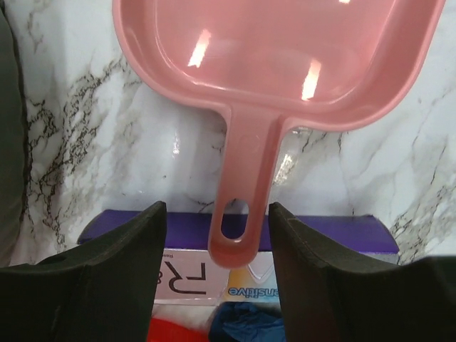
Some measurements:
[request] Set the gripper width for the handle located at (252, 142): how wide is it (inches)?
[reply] 0.9 in
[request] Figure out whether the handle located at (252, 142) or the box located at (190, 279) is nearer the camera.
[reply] the handle
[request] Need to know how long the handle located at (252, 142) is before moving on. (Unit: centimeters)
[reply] 8.3 cm
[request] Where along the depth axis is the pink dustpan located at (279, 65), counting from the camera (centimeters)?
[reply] 15.2 cm
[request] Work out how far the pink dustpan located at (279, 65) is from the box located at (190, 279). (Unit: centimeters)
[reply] 13.4 cm
